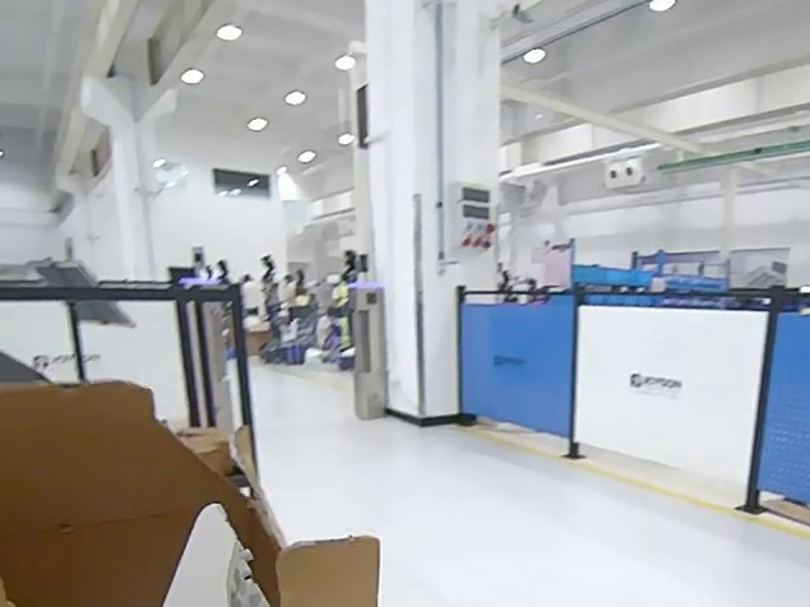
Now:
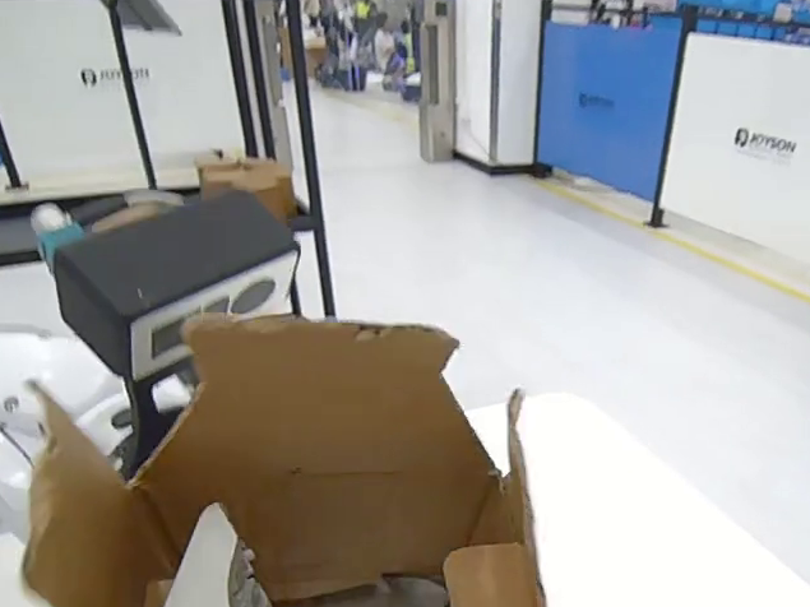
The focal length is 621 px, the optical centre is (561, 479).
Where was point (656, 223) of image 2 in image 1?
[573, 455]
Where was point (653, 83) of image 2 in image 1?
[558, 342]
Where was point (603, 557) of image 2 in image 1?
out of view
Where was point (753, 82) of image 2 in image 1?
[641, 335]
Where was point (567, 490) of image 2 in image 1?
out of view
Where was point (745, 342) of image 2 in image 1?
[666, 554]
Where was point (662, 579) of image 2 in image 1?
out of view
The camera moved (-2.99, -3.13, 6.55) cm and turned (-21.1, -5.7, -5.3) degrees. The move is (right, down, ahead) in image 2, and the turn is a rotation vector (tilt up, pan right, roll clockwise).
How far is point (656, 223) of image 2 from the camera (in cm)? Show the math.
Same point in image 1: (573, 455)
Lens distortion: small
Without the rotation = (573, 455) rotated by (21.1, 5.7, 5.3) degrees = (653, 215)
Shift in y = 215 - 223 = -8 px, too small to triangulate
Estimated depth ≈ 360.3 cm
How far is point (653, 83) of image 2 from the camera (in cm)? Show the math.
Same point in image 1: (558, 342)
Lens distortion: too large to triangulate
Estimated depth ≈ 327.2 cm
